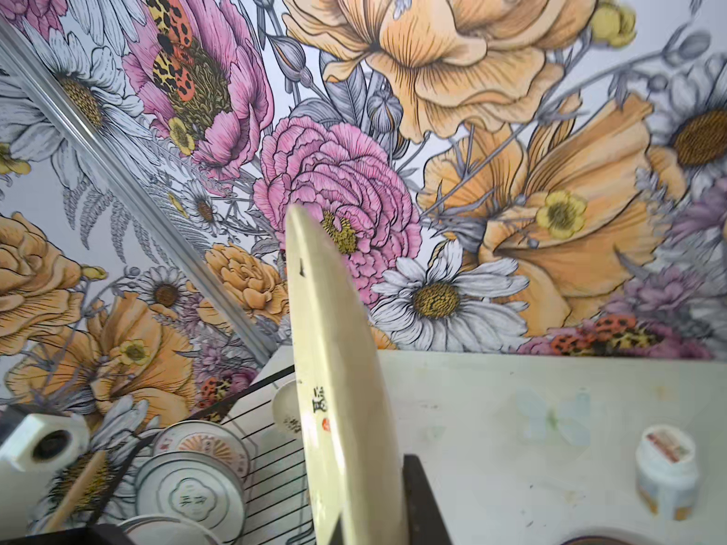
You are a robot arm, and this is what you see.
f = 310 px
Input: how long is the small white pill bottle
Use a full sentence.
Output: Measured along its longest side, the small white pill bottle is about 10.0 cm.
Input: Camera-to-small white pill bottle range? Use a full sentence.
Output: The camera sees the small white pill bottle at a depth of 29.8 cm.
